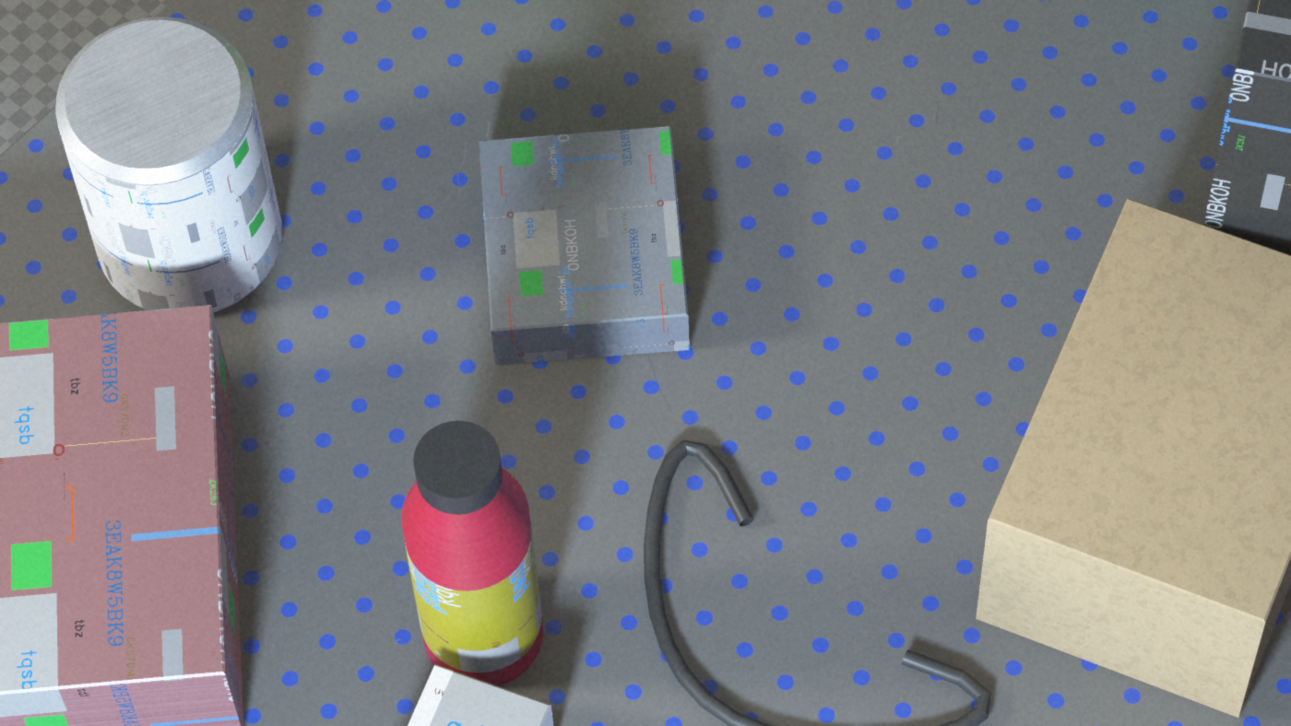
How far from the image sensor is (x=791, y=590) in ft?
4.781

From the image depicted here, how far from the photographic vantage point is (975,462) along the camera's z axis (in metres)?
1.481

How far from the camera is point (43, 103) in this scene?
7.803 feet

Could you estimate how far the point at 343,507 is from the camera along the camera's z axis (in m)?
1.479

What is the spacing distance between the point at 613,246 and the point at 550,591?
0.139m

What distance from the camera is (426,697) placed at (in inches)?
55.08

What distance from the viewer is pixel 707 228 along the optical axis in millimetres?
1533

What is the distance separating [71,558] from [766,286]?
0.300 m

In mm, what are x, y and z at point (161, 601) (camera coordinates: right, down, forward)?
(-176, 86, 1396)

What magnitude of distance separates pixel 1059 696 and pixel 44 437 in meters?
0.390

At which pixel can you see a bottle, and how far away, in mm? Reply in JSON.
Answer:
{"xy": [471, 556], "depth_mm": 1346}

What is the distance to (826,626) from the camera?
1.450m

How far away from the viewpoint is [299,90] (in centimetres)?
156.9

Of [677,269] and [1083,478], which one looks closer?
[1083,478]

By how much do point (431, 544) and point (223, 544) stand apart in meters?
0.109

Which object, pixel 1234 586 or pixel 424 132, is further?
pixel 424 132

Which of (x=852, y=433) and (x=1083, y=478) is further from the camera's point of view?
(x=852, y=433)

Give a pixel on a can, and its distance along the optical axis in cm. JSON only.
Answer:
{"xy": [171, 164], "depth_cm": 142.5}

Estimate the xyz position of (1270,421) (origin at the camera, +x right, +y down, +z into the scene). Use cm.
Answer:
(22.6, 2.1, 138.9)
